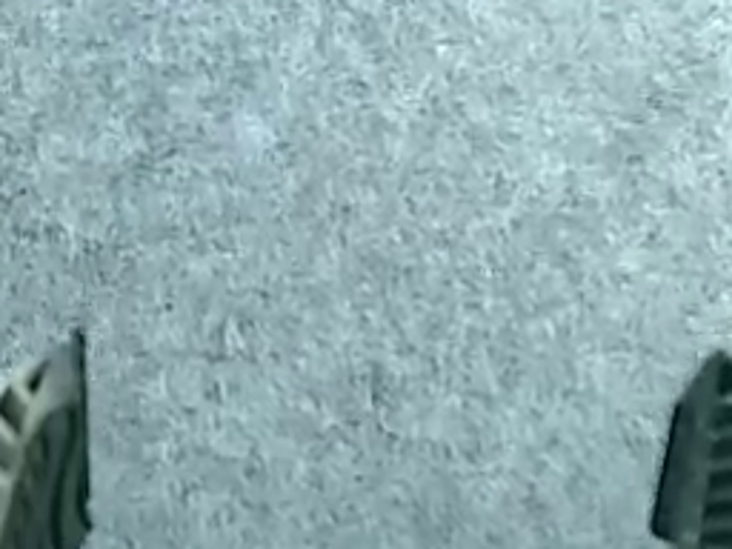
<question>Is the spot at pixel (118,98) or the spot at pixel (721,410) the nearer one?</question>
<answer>spot at pixel (721,410)</answer>
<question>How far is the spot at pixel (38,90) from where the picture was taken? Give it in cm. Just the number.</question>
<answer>22.8</answer>
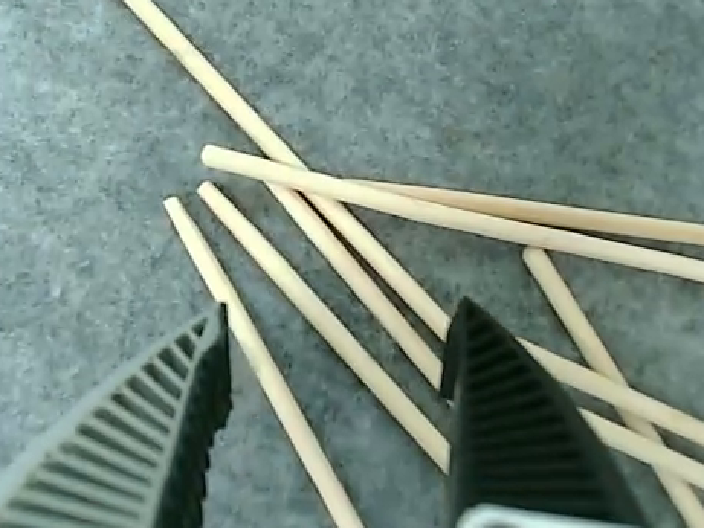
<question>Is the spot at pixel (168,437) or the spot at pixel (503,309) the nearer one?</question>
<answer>spot at pixel (168,437)</answer>
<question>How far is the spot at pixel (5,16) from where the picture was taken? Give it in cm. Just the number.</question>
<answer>15.2</answer>
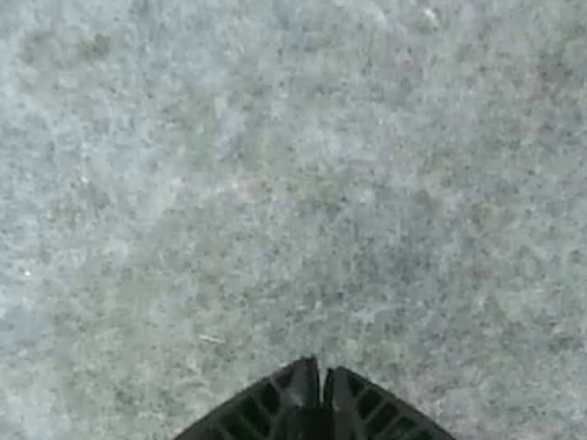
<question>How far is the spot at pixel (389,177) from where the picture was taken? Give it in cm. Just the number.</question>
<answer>14.5</answer>
